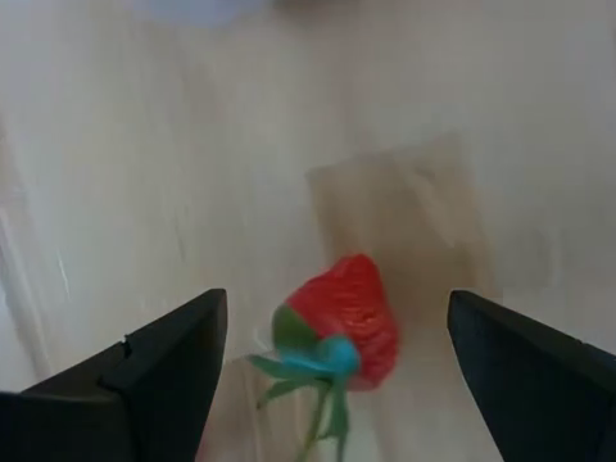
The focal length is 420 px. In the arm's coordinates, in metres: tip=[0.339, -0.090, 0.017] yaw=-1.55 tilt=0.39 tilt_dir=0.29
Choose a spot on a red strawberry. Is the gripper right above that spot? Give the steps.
Red strawberry: at (339, 322)
Where the gripper would land: (339, 307)
Offset right in the image ≈ 0.000 m
Offset up in the image ≈ -0.001 m
Image right, in the arm's axes = (cos(yaw), sin(yaw)) = (cos(-1.55), sin(-1.55)) = (0.021, -1.000)
Image up, in the arm's axes = (-sin(yaw), cos(yaw)) = (1.000, 0.021)
Move = offset right × image right + offset up × image up = 0.000 × (0.021, -1.000) + (-0.001) × (1.000, 0.021) = (-0.001, 0.000) m
Goal = tip + move = (0.339, -0.090) + (-0.001, 0.000) = (0.338, -0.090) m
Distance to move = √((-0.001)² + 0.000²) = 0.001 m
Lined up (within 0.02 m)? 0.001 < 0.02, so yes
